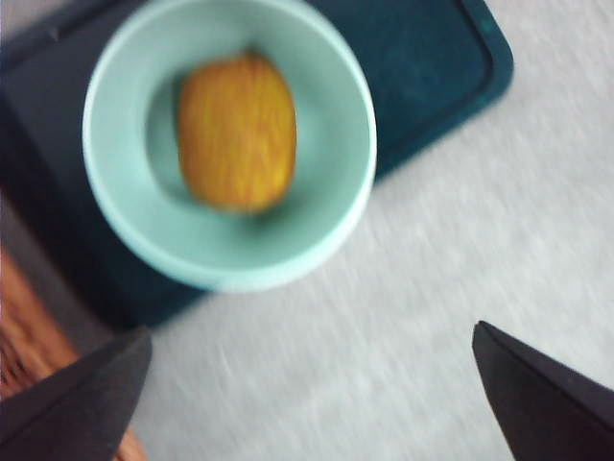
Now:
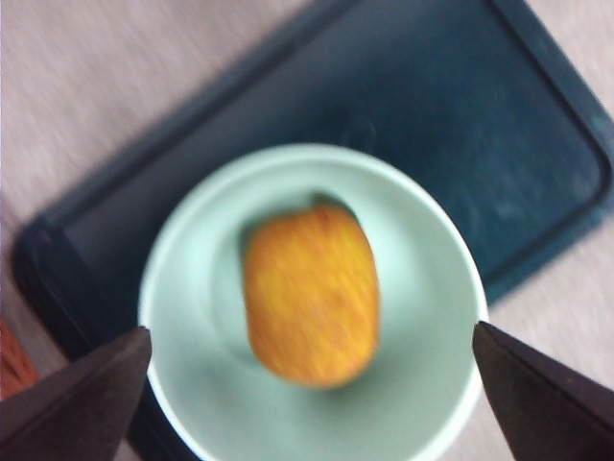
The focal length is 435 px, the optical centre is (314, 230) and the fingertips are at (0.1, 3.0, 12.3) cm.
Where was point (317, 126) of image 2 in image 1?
out of view
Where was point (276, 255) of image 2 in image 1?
[207, 85]
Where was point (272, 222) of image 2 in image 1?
[206, 65]
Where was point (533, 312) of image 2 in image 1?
[424, 182]
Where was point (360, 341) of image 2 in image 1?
[276, 170]
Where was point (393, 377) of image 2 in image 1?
[301, 209]
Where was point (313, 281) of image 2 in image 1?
[238, 112]
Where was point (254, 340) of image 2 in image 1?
[185, 165]
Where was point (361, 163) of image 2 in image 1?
[287, 10]
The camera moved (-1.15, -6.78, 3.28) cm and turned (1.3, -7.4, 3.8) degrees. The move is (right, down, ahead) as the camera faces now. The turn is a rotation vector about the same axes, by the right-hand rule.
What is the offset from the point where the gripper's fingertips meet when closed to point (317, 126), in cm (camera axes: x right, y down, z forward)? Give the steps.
Same point in image 1: out of view, so can't triangulate
Estimated depth ≈ 21.3 cm
Right of the camera = (x - centre x) * depth / focal length = (317 - 314) * 21.3 / 435 = 0.1 cm
Down from the camera = (y - centre y) * depth / focal length = (126 - 230) * 21.3 / 435 = -5.1 cm
From the fingertips = (right, down, depth) - fingertips = (0.1, -5.1, 21.3) - (0.1, 3.0, 12.3) = (0.0, -8.1, 9.0) cm
Between the fingers? no
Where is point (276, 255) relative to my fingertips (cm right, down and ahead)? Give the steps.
Same point in image 1: (207, 85)
Lens distortion: small
With the camera's turn undone = (207, 85) rotated by (-1.3, 7.4, -3.8) degrees = (257, 105)
Disparity in y = 105 - 255 = -150 px
Pixels from centre = 105 - 230 = -125 px
Depth = (focal length * move down - pixels from centre * move ahead) / disparity = (435 * (-6.78) - (-125) * 3.28) / (-150) = (-2949.3 - (-410)) / (-150) = -2539.3 / (-150) = 16.9 cm
Right of the camera = (x - centre x) * depth / focal length = (276 - 314) * 16.9 / 435 = -1.5 cm
Down from the camera = (y - centre y) * depth / focal length = (255 - 230) * 16.9 / 435 = 1.0 cm
From the fingertips = (right, down, depth) - fingertips = (-1.5, 1.0, 16.9) - (0.1, 3.0, 12.3) = (-1.6, -2.0, 4.6) cm
Between the fingers? no
